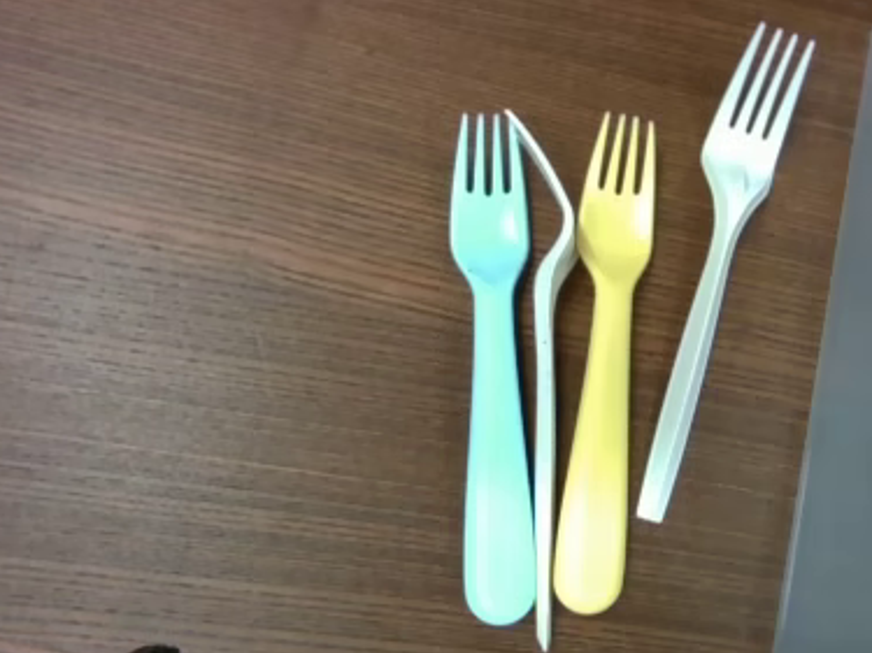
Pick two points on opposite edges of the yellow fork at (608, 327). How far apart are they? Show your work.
Real size ≈ 16.6 cm
Opposite edges: (588, 614), (623, 116)
Apparent size = √((623 − 588)² + (614 − 116)²) = 499 px
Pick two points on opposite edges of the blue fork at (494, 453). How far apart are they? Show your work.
Real size ≈ 15.1 cm
Opposite edges: (488, 154), (498, 623)
Apparent size = √((498 − 488)² + (623 − 154)²) = 469 px
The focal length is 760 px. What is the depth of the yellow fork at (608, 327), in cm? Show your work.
Depth = focal length × real size ÷ apparent size = 760 × 16.6 ÷ 499 = 25.3 cm
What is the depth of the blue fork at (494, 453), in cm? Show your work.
Depth = focal length × real size ÷ apparent size = 760 × 15.1 ÷ 469 = 24.5 cm
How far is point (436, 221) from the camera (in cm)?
24.4
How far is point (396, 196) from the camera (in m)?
0.24
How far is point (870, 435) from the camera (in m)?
0.26
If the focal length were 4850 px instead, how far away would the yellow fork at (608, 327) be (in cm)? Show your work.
Depth = focal length × real size ÷ apparent size = 4850 × 16.6 ÷ 499 = 161.3 cm
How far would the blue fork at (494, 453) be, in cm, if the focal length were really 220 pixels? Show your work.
Depth = focal length × real size ÷ apparent size = 220 × 15.1 ÷ 469 = 7.1 cm
